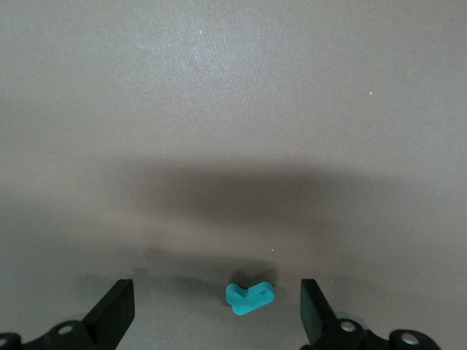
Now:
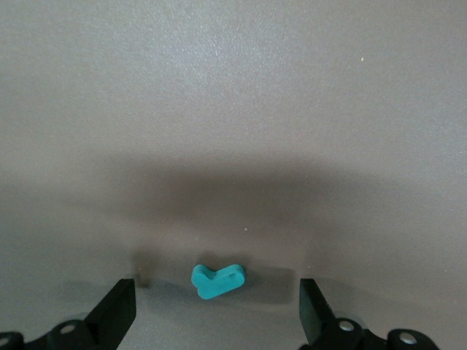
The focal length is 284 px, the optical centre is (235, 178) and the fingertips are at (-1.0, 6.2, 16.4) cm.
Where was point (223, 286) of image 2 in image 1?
[255, 302]
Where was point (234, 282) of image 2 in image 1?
[265, 298]
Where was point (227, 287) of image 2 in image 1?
[259, 303]
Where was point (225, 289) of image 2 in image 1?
[257, 304]
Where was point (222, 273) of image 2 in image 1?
[253, 290]
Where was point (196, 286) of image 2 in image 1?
[231, 303]
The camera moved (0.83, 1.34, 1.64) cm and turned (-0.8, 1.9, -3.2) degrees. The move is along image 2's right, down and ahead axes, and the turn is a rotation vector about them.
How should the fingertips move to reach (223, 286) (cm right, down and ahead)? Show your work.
Match in image 1: (255, 302)
Lens distortion: small
With the camera's turn undone = (255, 302) rotated by (0.8, -1.9, 3.2) degrees = (239, 298)
Disparity in x = 239 - 223 = 16 px
Pixels from centre = 239 - 235 = 4 px
Depth = (focal length * move right - pixels from centre * move ahead) / disparity = (284 * 0.83 - 4 * 1.64) / 16 = (235.72 - 6.56) / 16 = 229.16 / 16 = 14.3 cm
Right of the camera = (x - centre x) * depth / focal length = (223 - 235) * 14.3 / 284 = -0.6 cm
Down from the camera = (y - centre y) * depth / focal length = (286 - 178) * 14.3 / 284 = 5.4 cm
Offset = (right, down, depth) - fingertips = (-0.6, 5.4, 14.3) - (-1.0, 6.2, 16.4) = (0.4, -0.8, -2.1) cm
Would the fingertips close on that exact spot? yes
